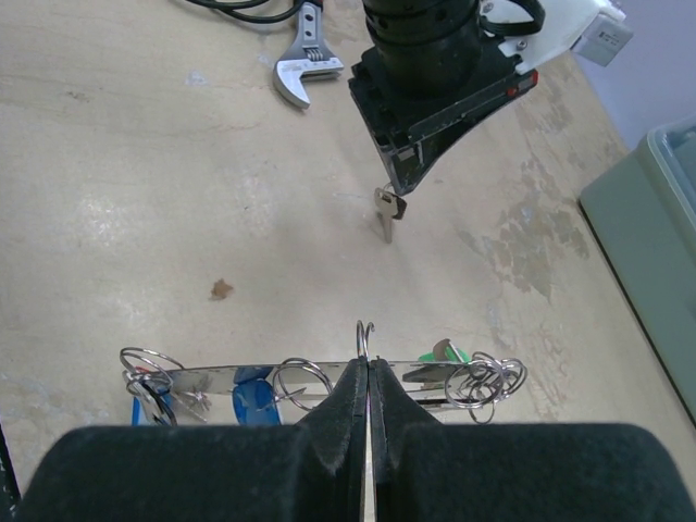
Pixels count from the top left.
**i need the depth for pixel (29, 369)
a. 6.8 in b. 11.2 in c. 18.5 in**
b

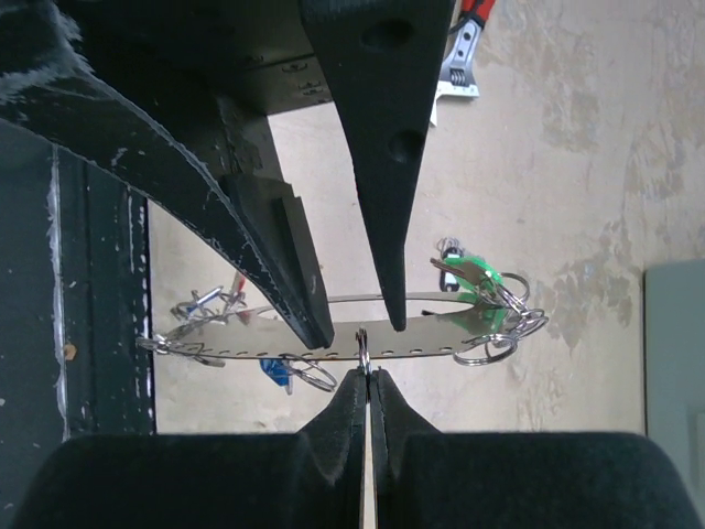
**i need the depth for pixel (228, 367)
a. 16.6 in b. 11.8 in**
a

